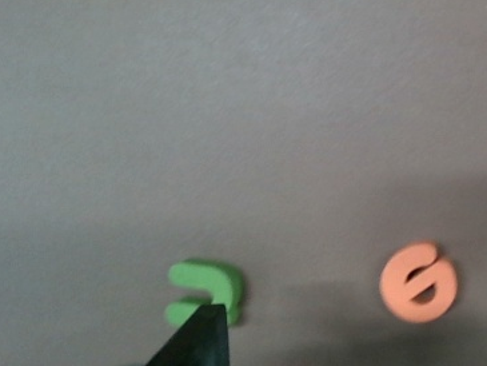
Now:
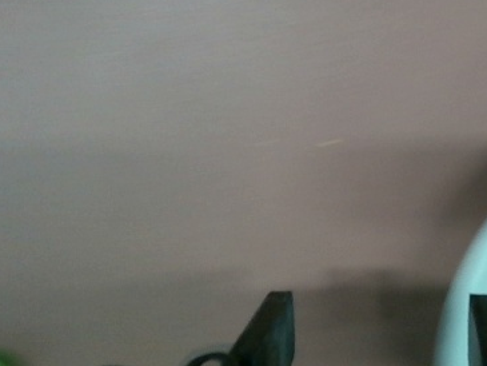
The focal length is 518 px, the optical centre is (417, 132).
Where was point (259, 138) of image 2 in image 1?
[467, 8]
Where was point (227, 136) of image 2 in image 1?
[432, 10]
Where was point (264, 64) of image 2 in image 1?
out of view
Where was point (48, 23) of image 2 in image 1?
out of view
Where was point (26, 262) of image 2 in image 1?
[232, 169]
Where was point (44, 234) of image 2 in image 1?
[249, 137]
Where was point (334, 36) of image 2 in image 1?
out of view
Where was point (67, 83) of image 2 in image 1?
out of view
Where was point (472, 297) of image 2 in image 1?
on the gripper
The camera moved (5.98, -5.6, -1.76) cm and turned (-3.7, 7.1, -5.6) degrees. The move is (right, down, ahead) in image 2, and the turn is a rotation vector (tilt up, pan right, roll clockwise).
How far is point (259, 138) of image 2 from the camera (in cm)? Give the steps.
Same point in image 1: (467, 8)
Lens distortion: small
With the camera's turn undone = (467, 8) rotated by (3.7, -7.1, 5.6) degrees = (417, -25)
Shift in y = -25 − 138 = -163 px
Pixels from centre = -25 − 132 = -157 px
Depth = (focal length × move down − pixels from centre × move ahead) ÷ shift = (518 × (-5.6) − (-157) × (-1.76)) ÷ (-163) = (-2900.8 − 276.32) ÷ (-163) = -3177.12 ÷ (-163) = 19.5 cm
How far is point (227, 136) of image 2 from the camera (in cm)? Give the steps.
Same point in image 1: (432, 10)
Lens distortion: small
With the camera's turn undone = (432, 10) rotated by (3.7, -7.1, 5.6) degrees = (381, -27)
Shift in y = -27 − 136 = -163 px
Pixels from centre = -27 − 132 = -159 px
Depth = (focal length × move down − pixels from centre × move ahead) ÷ shift = (518 × (-5.6) − (-159) × (-1.76)) ÷ (-163) = (-2900.8 − 279.84) ÷ (-163) = -3180.64 ÷ (-163) = 19.5 cm
